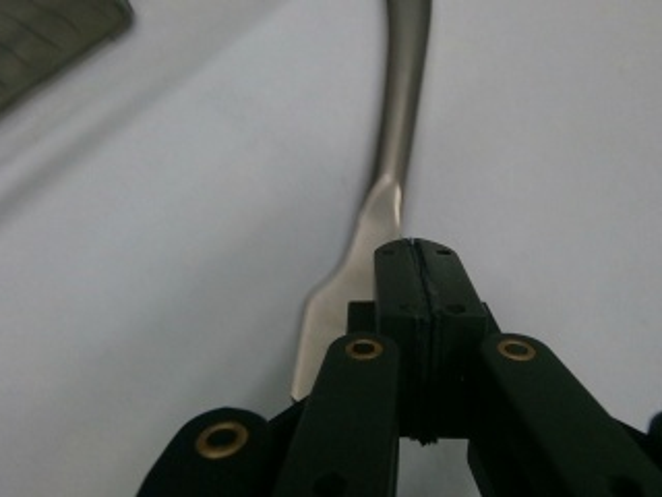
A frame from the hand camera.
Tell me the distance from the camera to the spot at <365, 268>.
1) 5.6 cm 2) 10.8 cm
2
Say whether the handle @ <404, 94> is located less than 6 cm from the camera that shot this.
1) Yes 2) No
2
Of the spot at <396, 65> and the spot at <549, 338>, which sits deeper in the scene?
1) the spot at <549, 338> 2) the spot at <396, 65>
2
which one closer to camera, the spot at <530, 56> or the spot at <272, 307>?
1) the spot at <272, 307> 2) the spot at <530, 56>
1
